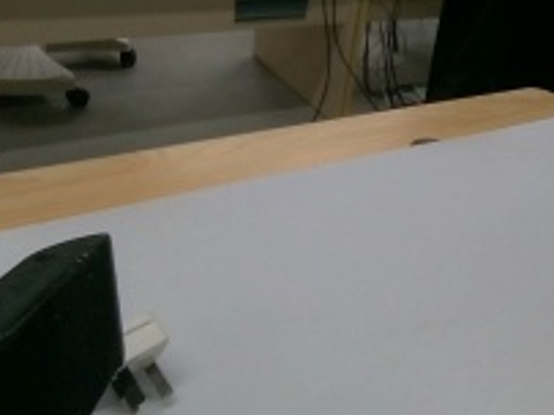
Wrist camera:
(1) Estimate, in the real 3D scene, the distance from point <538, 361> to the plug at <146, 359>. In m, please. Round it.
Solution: 0.21 m
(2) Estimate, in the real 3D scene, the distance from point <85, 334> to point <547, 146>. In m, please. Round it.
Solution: 0.53 m
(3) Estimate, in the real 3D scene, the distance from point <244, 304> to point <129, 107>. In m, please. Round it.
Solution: 1.56 m
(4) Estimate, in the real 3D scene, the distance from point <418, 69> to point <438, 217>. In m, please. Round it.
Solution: 1.75 m
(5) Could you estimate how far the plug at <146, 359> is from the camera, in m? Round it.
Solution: 0.27 m
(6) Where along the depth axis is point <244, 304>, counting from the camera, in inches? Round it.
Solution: 13 in
